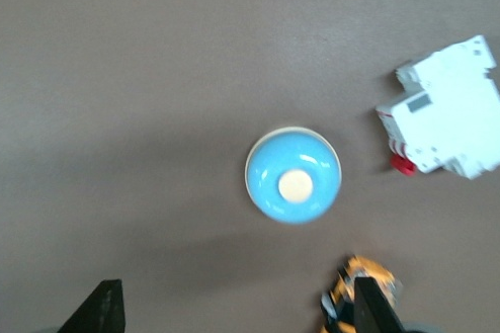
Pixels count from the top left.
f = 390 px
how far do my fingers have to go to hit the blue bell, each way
right 1.1 inches, up 1.2 inches and forward 2.8 inches
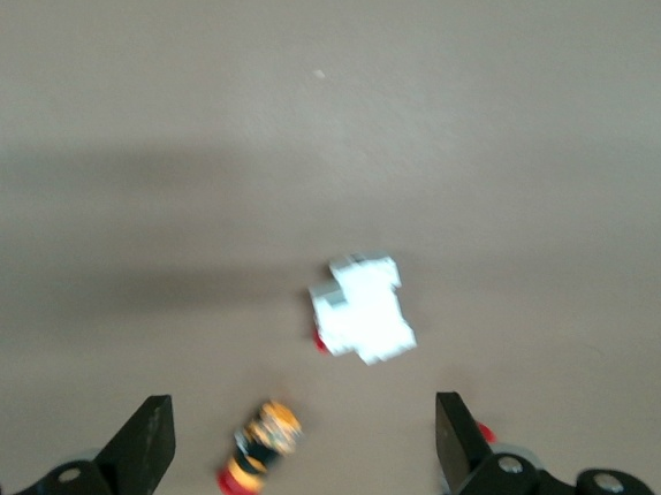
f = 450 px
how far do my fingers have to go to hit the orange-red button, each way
left 1.8 inches, down 5.2 inches and forward 7.0 inches
